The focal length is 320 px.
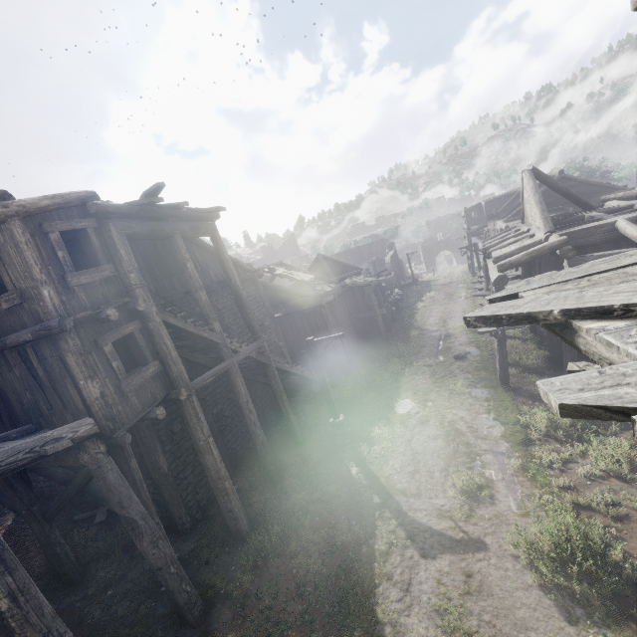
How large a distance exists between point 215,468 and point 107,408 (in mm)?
3700

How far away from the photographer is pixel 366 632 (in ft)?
20.8

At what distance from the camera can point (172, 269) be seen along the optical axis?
515 inches

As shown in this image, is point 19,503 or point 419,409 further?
point 419,409

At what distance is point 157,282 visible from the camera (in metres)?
12.2

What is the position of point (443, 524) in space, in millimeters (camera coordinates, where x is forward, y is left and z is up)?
(8211, -3220, -5299)

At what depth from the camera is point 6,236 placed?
6.69 meters

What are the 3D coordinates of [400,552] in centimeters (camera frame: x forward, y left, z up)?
(775, -200, -570)

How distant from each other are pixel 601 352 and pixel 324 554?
29.3ft

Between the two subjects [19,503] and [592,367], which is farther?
[19,503]

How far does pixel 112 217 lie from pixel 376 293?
2115cm

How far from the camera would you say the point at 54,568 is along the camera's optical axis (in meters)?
9.51

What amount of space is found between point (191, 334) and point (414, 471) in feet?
28.1

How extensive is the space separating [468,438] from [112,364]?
1128cm

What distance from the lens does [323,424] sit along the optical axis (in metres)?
15.6

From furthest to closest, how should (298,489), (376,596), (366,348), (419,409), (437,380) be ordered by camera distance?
1. (366,348)
2. (437,380)
3. (419,409)
4. (298,489)
5. (376,596)

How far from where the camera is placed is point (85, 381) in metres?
7.15

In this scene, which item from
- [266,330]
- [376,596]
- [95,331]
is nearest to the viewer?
[376,596]

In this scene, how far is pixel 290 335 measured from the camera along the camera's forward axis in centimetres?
2245

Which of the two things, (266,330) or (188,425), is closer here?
(188,425)

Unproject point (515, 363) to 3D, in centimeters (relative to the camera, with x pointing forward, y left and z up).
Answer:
(1581, -976, -225)

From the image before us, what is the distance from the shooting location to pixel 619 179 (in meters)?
45.3

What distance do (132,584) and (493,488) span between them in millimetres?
10529
